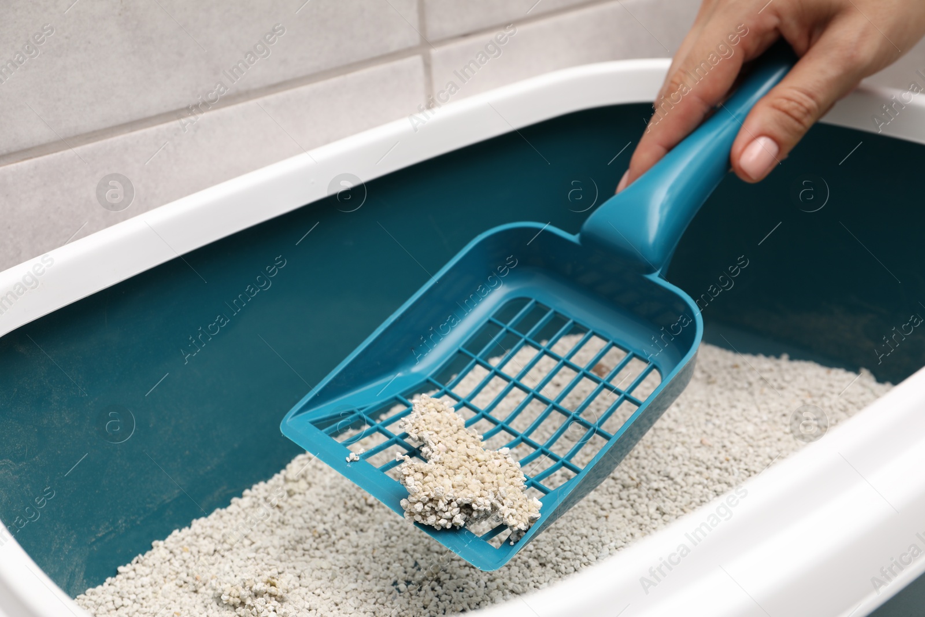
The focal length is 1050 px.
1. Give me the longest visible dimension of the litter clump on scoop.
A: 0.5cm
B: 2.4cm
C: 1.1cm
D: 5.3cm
D
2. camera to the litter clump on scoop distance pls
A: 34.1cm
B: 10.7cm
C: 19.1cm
A
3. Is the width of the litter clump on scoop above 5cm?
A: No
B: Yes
A
